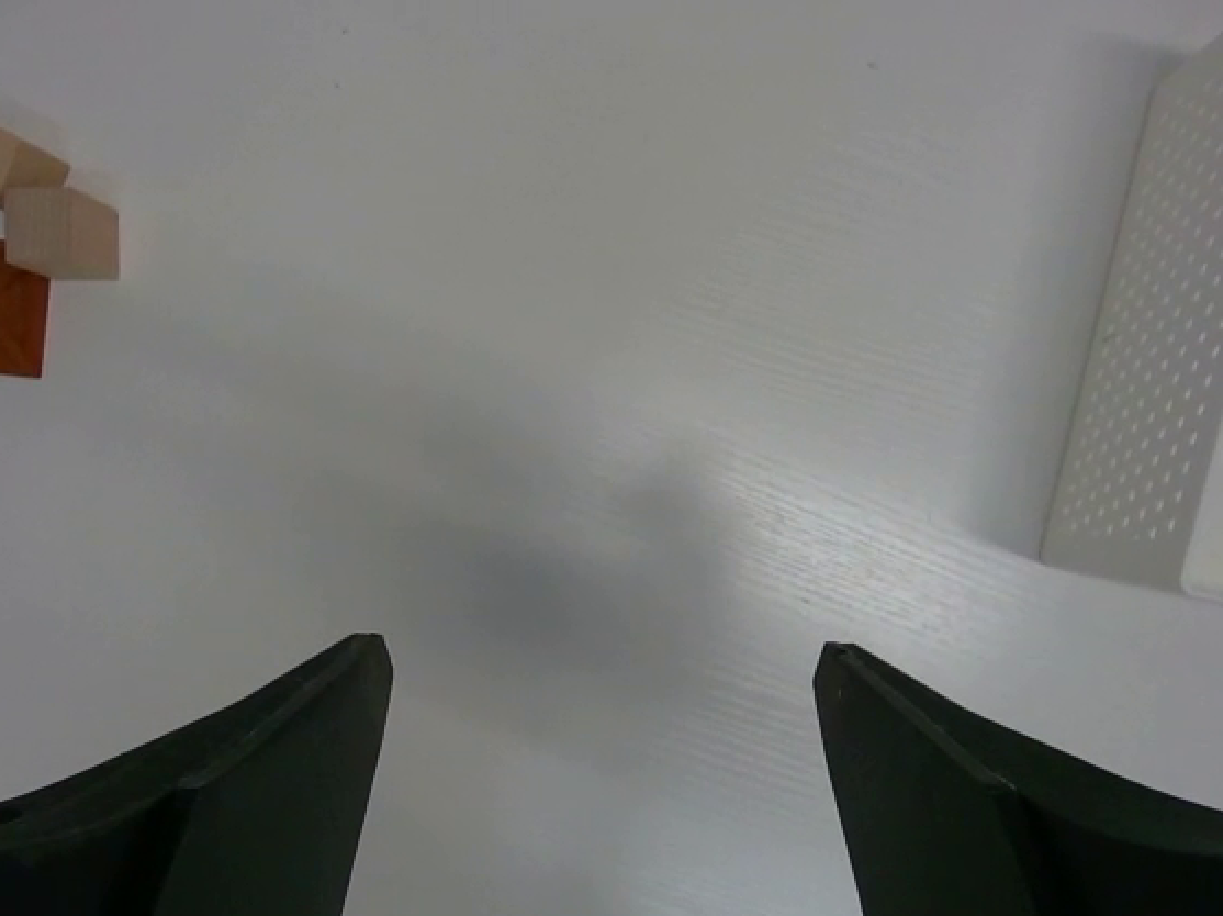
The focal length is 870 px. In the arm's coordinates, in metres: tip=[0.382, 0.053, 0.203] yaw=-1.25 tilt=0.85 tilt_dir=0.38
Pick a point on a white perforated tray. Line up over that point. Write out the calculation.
White perforated tray: at (1173, 499)
Going straight down, the gripper lands at: (636, 586)
Gap right in the picture ~ 0.171 m
Gap up in the picture ~ 0.031 m
Picture right, in the arm's axes = (cos(yaw), sin(yaw)) = (cos(-1.25), sin(-1.25)) = (0.315, -0.949)
Picture up, in the arm's axes = (-sin(yaw), cos(yaw)) = (0.949, 0.315)
Move = gap right * picture right + gap up * picture up = 0.171 * (0.315, -0.949) + 0.031 * (0.949, 0.315) = (0.083, -0.153) m
New position = tip + move = (0.382, 0.053) + (0.083, -0.153) = (0.465, -0.100) m
Length of the move = sqrt(0.083**2 + (-0.153)**2) = 0.174 m
Lined up already (within 0.02 m)? 0.174 >= 0.02, so no
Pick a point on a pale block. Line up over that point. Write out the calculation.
Pale block: at (60, 231)
Going straight down, the gripper lands at: (636, 586)
Gap right in the picture ~ -0.230 m
Gap up in the picture ~ 0.146 m
Picture right, in the arm's axes = (cos(yaw), sin(yaw)) = (cos(-1.25), sin(-1.25)) = (0.315, -0.949)
Picture up, in the arm's axes = (-sin(yaw), cos(yaw)) = (0.949, 0.315)
Move = gap right * picture right + gap up * picture up = -0.230 * (0.315, -0.949) + 0.146 * (0.949, 0.315) = (0.066, 0.264) m
New position = tip + move = (0.382, 0.053) + (0.066, 0.264) = (0.448, 0.317) m
Length of the move = sqrt(0.066**2 + 0.264**2) = 0.272 m
Lined up already (within 0.02 m)? 0.272 >= 0.02, so no
